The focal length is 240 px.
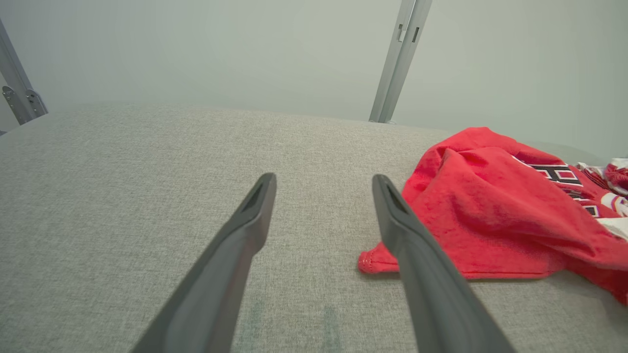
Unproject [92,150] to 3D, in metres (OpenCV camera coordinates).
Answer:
(-0.241, -0.020, 0.255)

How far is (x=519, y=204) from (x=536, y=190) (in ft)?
0.122

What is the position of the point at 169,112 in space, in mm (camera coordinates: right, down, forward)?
(-214, -85, 354)

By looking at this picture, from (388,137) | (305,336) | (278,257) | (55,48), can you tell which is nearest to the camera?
(305,336)

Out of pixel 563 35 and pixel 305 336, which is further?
pixel 563 35

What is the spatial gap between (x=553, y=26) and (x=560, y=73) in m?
0.154

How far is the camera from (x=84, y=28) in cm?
54.6

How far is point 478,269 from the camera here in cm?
18.1

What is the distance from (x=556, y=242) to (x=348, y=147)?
221 mm

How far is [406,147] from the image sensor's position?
1.126 ft

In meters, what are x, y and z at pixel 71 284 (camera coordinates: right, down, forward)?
(-0.158, 0.076, 0.148)

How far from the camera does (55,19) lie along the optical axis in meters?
0.528

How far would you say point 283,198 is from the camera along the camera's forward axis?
0.752 feet

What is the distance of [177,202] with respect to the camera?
210mm

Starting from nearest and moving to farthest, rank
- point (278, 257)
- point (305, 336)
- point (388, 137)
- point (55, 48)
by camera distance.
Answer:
point (305, 336) < point (278, 257) < point (388, 137) < point (55, 48)

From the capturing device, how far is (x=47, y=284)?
0.146m

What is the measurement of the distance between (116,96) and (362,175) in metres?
0.735

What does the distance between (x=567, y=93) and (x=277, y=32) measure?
2.922 ft

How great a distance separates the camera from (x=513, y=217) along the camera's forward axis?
0.567ft

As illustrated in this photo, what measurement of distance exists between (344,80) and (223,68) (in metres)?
0.322

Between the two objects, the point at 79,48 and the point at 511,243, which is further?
the point at 79,48

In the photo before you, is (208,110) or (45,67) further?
(45,67)

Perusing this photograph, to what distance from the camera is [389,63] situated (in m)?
0.640
